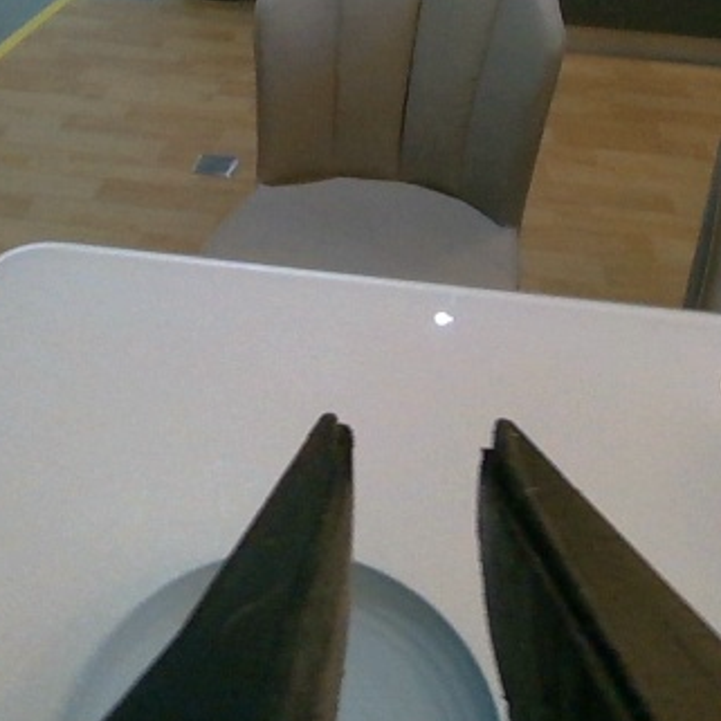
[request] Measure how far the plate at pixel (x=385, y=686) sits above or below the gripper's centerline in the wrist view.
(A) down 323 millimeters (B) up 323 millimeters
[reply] (A)
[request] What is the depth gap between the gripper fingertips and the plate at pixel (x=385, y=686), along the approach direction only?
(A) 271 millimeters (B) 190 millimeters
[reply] (B)
